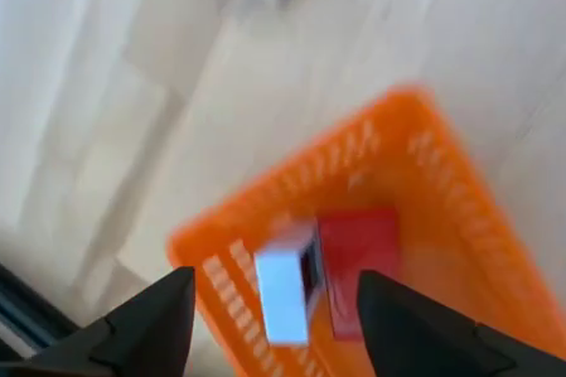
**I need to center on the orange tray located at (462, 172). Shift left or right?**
right

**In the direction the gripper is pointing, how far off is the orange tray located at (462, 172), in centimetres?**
3.4

